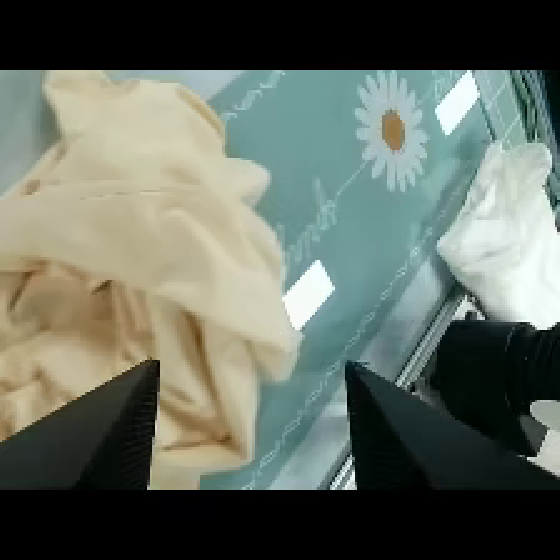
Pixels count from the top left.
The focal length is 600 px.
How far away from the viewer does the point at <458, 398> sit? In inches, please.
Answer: 23.2 inches
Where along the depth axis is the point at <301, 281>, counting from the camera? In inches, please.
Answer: 19.7 inches
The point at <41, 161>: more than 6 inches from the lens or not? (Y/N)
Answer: Y
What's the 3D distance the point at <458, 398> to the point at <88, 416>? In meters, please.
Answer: 0.552 meters
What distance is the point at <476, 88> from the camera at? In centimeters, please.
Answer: 71.1 centimeters
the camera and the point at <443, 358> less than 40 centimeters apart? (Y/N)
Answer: N
